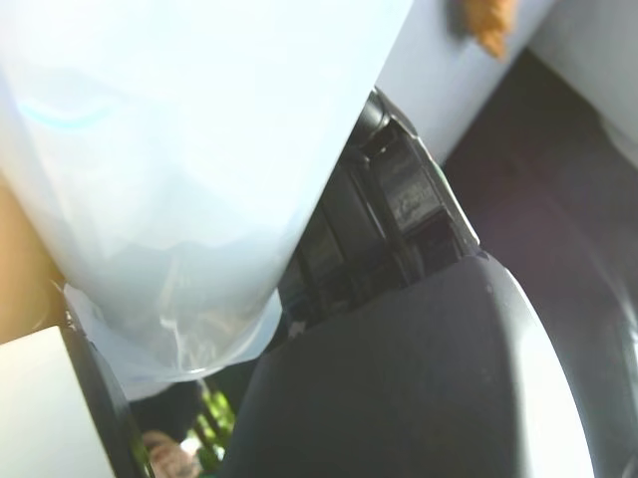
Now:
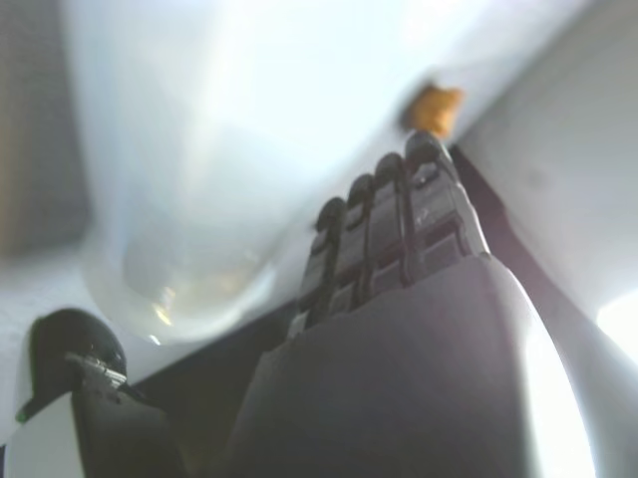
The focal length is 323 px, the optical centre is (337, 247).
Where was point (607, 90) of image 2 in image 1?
out of view
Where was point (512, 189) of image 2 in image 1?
[608, 87]
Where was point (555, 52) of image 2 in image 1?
out of view
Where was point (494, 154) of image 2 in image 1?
[581, 47]
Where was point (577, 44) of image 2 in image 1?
out of view
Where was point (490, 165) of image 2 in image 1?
[577, 62]
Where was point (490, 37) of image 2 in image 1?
out of view
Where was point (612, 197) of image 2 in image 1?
out of view
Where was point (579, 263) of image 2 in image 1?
out of view
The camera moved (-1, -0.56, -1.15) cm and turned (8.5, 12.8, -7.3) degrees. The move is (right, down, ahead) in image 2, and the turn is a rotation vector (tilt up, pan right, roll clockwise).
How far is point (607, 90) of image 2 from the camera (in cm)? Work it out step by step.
In image 1: out of view, so can't triangulate
Depth ≈ 31.7 cm
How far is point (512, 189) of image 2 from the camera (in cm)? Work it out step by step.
In image 1: (608, 87)
Lens distortion: small
Corrected for the turn = (608, 87) rotated by (-8.5, -12.8, 7.3) degrees = (505, 185)
Disparity in x = 505 − 512 = -7 px, too small to triangulate
Depth ≈ 43.6 cm
